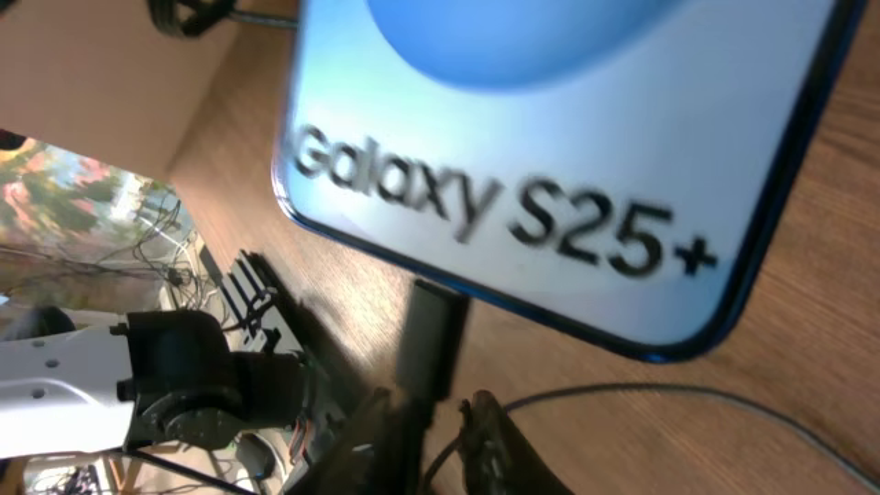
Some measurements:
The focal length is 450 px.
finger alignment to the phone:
Right by 1.4cm and up by 5.9cm.
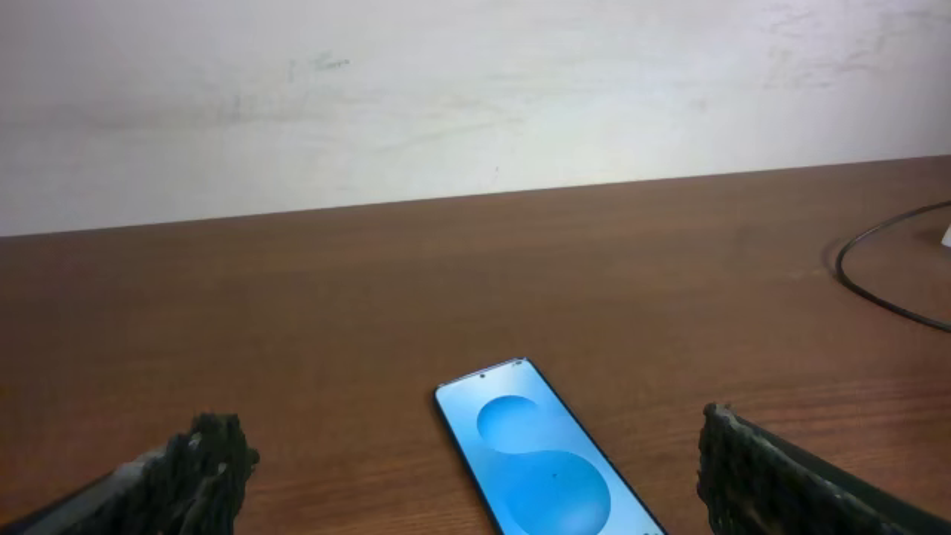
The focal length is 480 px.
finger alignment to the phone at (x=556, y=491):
Right by 4.4cm and down by 15.3cm.
